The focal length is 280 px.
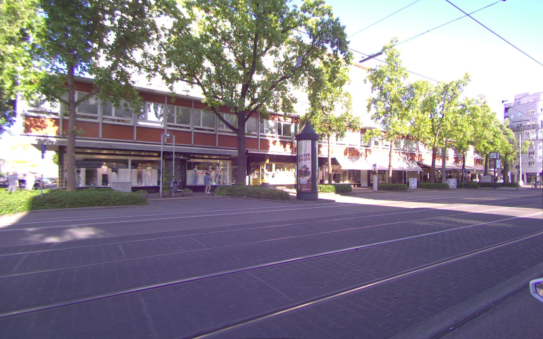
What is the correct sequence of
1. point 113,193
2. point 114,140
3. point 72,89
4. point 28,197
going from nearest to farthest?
1. point 28,197
2. point 113,193
3. point 72,89
4. point 114,140

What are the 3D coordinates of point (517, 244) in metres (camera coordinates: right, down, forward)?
(5.12, 1.48, 5.84)

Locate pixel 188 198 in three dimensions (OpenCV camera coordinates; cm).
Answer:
(-541, 163, 1770)

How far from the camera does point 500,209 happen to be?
12.3m

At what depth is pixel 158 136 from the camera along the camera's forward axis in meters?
22.4

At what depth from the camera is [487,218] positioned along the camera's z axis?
9643 mm

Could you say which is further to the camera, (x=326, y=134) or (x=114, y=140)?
(x=326, y=134)

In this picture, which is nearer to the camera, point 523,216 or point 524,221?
point 524,221

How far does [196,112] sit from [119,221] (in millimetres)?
16649

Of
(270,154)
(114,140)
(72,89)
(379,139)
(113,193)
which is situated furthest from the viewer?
(379,139)

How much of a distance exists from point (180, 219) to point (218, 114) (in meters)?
13.5

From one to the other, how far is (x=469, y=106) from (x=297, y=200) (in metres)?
33.6

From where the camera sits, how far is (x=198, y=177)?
27.6 meters

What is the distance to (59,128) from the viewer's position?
1872 centimetres

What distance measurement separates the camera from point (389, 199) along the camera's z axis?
19136mm

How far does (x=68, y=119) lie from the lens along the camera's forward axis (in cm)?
1902

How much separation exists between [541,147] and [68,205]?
108m

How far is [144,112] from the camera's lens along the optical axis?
22.0 m

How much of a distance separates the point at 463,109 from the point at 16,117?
49366mm

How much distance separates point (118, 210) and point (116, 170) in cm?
1275

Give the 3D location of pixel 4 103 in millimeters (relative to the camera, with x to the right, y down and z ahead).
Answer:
(-20185, -4926, 20896)

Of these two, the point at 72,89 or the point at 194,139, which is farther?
the point at 194,139

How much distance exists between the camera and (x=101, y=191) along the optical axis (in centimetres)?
1451
